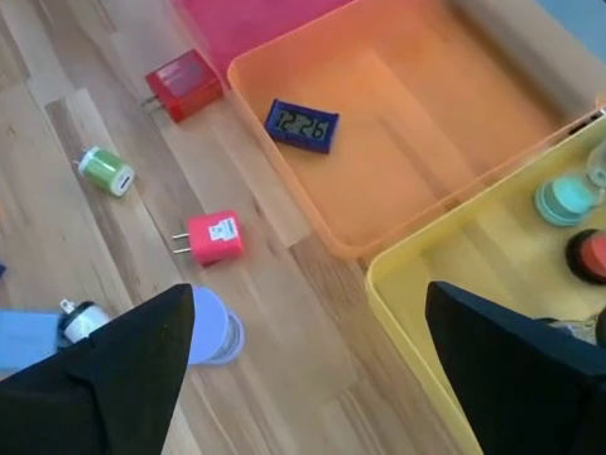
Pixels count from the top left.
If x were measured leftward from the right edge, which of the red charger and the image centre would have the higher x, the centre or the object?
=> the object
Was the camera aimed too far left to have the red charger centred?
=> no
